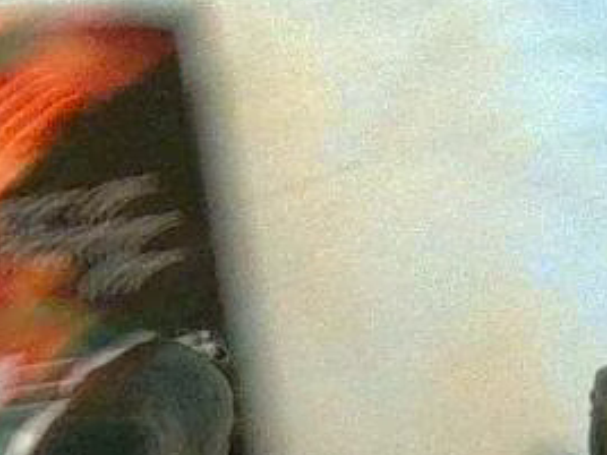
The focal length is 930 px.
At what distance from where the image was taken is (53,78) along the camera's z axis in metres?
0.151

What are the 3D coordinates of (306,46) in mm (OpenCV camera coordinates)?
(1, -32, 166)

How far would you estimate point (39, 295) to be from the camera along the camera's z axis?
0.132 m

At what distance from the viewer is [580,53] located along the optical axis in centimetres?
16.5

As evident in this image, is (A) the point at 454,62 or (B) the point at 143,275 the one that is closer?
(B) the point at 143,275

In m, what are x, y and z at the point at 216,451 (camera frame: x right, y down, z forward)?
(-0.011, 0.028, 0.112)

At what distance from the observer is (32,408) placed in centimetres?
12.4

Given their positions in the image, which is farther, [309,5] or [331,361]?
[309,5]

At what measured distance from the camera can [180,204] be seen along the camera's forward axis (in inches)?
5.50

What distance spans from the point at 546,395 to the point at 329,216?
44mm

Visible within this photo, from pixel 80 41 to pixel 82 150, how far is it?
22 millimetres

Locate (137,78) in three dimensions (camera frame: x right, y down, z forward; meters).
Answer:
(-0.027, -0.024, 0.151)

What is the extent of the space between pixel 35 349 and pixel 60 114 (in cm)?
4.0

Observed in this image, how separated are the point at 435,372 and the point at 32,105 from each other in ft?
0.248

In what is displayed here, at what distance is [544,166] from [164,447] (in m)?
0.096

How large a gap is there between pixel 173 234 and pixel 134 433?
0.062 metres

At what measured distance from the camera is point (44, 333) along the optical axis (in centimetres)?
12.9

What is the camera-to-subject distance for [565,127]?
0.157 m

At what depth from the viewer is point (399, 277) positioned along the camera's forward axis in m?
0.141

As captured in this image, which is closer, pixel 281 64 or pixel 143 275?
pixel 143 275

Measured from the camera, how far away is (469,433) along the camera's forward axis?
128 mm
